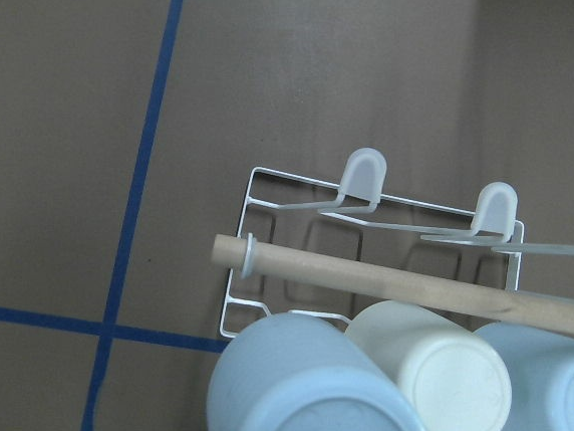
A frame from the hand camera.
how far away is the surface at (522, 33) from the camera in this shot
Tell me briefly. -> Close to 16.1 in.
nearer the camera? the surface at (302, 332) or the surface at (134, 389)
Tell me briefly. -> The surface at (302, 332), I think.
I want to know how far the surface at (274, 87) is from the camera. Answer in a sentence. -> Its depth is about 14.9 in.
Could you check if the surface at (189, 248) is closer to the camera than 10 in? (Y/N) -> N
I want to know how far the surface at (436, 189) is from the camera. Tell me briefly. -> Around 15.4 in.
